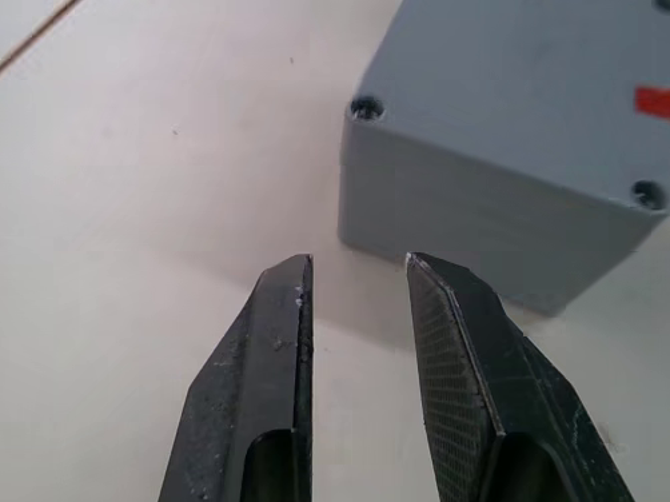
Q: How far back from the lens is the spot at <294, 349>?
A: roughly 6.7 centimetres
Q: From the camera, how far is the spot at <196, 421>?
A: roughly 6.2 centimetres
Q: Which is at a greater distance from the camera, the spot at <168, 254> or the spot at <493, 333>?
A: the spot at <168, 254>
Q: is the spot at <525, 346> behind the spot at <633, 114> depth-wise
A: no
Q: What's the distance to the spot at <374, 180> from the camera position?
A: roughly 12.8 centimetres
